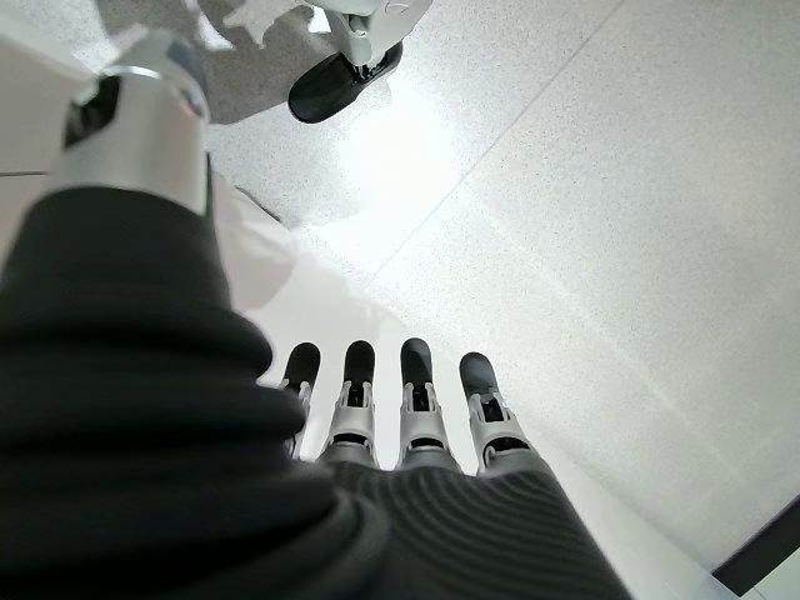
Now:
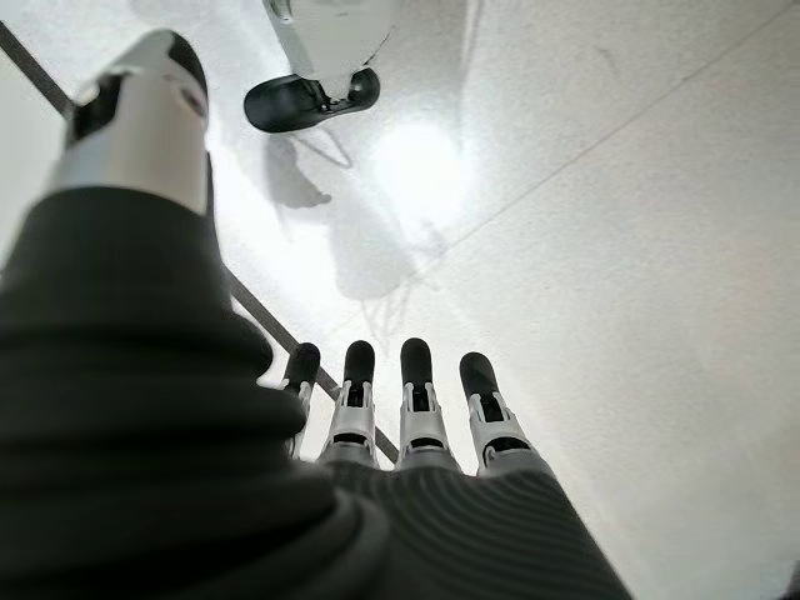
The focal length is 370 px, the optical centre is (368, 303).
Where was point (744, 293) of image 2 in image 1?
[748, 152]
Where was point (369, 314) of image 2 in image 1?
[413, 244]
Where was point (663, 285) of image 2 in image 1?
[677, 159]
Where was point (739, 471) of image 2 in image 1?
[779, 332]
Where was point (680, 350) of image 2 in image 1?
[704, 220]
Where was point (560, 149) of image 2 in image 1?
[563, 44]
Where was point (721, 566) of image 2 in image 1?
[783, 435]
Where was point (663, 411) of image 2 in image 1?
[700, 285]
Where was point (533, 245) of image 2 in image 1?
[554, 143]
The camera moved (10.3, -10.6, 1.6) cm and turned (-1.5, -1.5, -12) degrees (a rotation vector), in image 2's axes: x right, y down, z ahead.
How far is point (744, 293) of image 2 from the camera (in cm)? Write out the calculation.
Same point in image 1: (748, 152)
Lens distortion: too large to triangulate
Depth by eye ≈ 53.3 cm
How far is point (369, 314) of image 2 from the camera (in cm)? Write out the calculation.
Same point in image 1: (413, 244)
Lens distortion: small
Without the rotation = (413, 244) rotated by (1.5, 1.5, 12) degrees = (435, 246)
Shift in y = 246 - 314 = -68 px
Pixels from centre = 246 - 303 = -57 px
Depth = (focal length × move down - pixels from centre × move ahead) / shift = (370 × (-10.6) - (-57) × 1.6) / (-68) = (-3922 - (-91.2)) / (-68) = -3830.8 / (-68) = 56.3 cm
